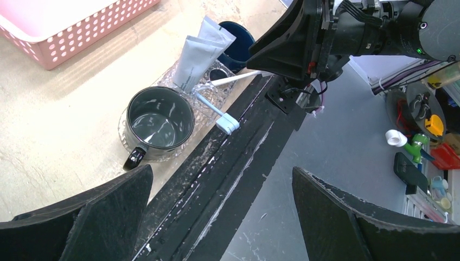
What's the z-distance of the tray @ (42,25) from the camera? Use cm. Format: JSON
Answer: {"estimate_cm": 36.4}
Is the tube @ (202,51) less than 30cm away from the gripper tips or not? Format: JSON
Answer: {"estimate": true}
The tray @ (42,25), left or right of the fingertips, and how much? Use cm. Format: JSON Positive means right.
Answer: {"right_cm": -29.3}
